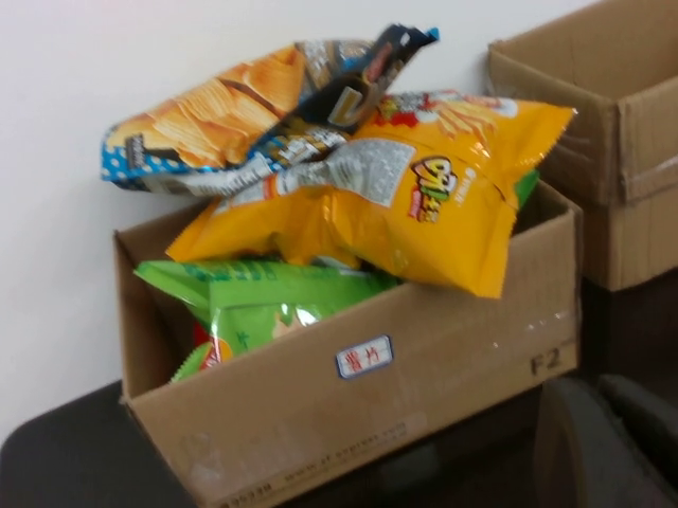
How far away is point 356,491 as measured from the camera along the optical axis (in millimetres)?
457

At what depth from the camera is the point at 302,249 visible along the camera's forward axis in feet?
1.441

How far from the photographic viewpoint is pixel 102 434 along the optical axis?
0.560 m

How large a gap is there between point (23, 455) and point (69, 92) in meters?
0.315

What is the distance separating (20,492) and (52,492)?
0.102 feet

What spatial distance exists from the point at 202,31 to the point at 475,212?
27.1cm

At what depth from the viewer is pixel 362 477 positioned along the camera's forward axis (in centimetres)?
46.4

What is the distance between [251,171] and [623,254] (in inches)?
13.27

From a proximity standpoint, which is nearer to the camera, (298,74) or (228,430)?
(228,430)

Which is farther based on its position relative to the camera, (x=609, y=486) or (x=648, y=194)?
(x=648, y=194)

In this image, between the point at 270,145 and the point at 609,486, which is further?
the point at 270,145

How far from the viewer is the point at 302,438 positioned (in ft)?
1.371

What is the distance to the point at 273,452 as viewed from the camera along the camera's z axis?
1.356 ft

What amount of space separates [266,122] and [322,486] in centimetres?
26.3

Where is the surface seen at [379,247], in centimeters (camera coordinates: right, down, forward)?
(2.7, -1.0, 38.8)

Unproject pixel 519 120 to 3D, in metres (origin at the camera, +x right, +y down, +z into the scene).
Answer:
(0.117, -0.091, 0.406)

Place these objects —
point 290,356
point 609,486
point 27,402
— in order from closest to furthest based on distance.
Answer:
1. point 609,486
2. point 290,356
3. point 27,402

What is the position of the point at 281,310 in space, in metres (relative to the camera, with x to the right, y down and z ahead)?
(-0.034, 0.031, 0.410)

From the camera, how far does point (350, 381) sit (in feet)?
1.343

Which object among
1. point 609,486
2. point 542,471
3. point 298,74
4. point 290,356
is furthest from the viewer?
point 298,74

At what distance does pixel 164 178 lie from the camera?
411mm

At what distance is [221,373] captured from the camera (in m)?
0.364

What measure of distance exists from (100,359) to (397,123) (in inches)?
14.28
